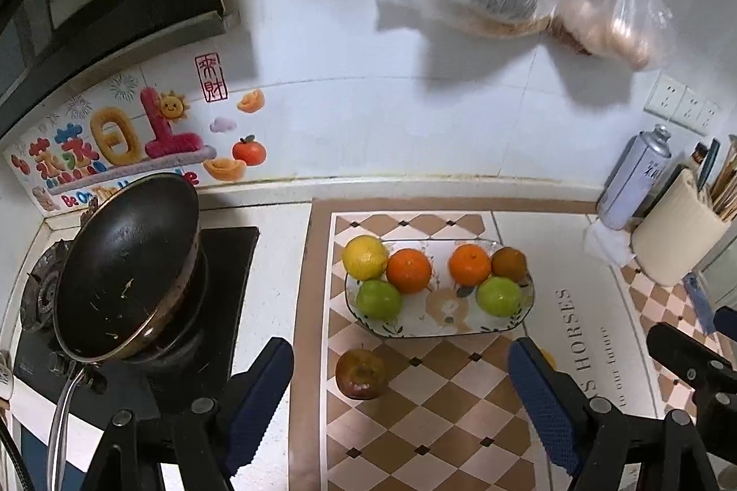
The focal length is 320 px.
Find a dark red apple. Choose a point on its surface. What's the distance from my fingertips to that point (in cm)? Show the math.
Where the fingertips would meet: at (398, 335), depth ~ 13.1 cm
Dark red apple: at (361, 373), depth ~ 33.0 cm
Forward = object depth - fingertip depth = 33.0 - 13.1 = 19.9 cm
Right of the fingertips ~ -4.1 cm
Down from the fingertips ~ 9.8 cm
Total distance = sqrt(forward**2 + right**2 + down**2) = sqrt(19.9**2 + (-4.1)**2 + 9.8**2) = 22.6 cm
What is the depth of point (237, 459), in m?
0.063
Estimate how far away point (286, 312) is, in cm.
42.8
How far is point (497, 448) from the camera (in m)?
0.326
